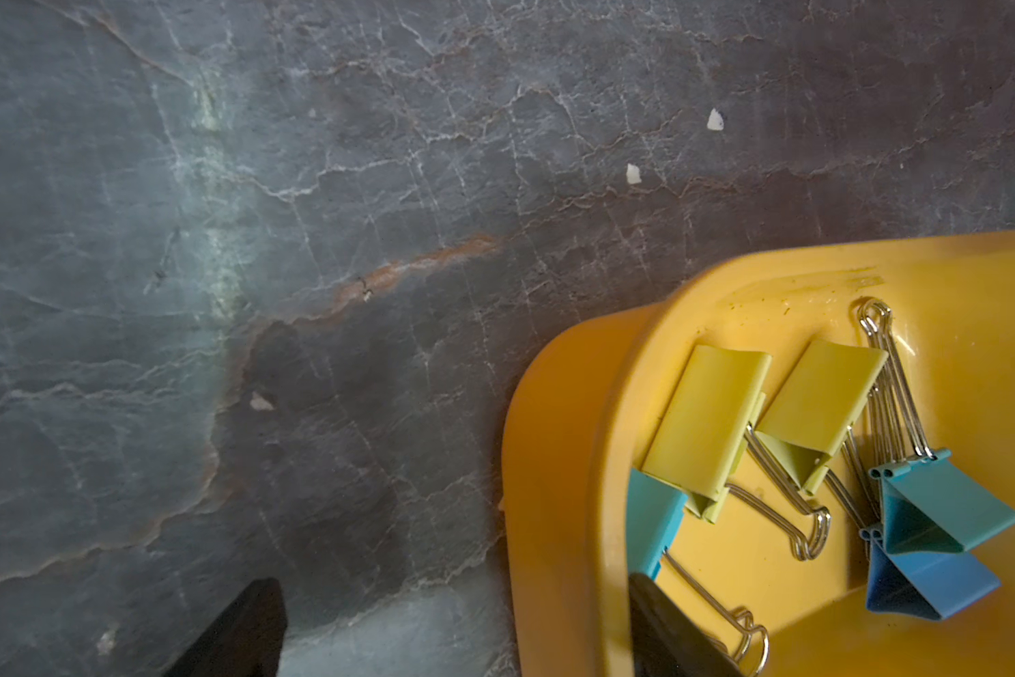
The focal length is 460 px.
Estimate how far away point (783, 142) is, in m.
0.198
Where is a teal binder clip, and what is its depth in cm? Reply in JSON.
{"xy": [942, 513], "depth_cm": 17.6}
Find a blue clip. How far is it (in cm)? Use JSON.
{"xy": [655, 501], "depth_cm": 13.6}
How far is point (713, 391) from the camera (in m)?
0.155
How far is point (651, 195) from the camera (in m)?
0.171
